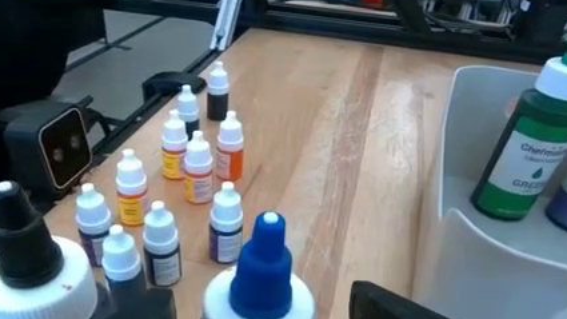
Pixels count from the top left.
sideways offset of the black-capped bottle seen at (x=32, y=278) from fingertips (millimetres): left: 56
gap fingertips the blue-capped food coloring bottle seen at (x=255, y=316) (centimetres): 1.3
